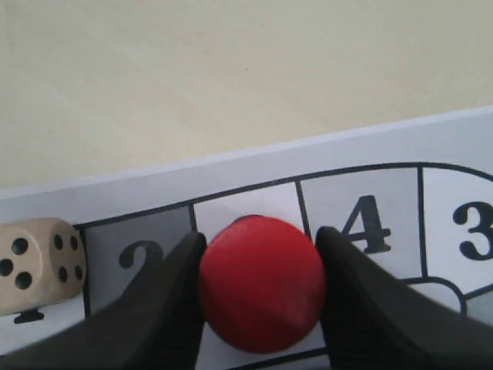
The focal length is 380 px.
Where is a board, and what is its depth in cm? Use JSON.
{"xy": [404, 186], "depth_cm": 15.8}
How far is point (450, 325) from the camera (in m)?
0.063
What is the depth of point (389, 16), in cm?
17.8
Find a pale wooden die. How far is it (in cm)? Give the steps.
Location: (41, 250)
Edges: (43, 218), (43, 305)
Span in pixels = 305 - 218 = 87 px
True span ≈ 3.1 cm
Depth = focal length * true span / span in pixels = 380 * 3.1 / 87 = 13.5 cm
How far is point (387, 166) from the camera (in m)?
0.160
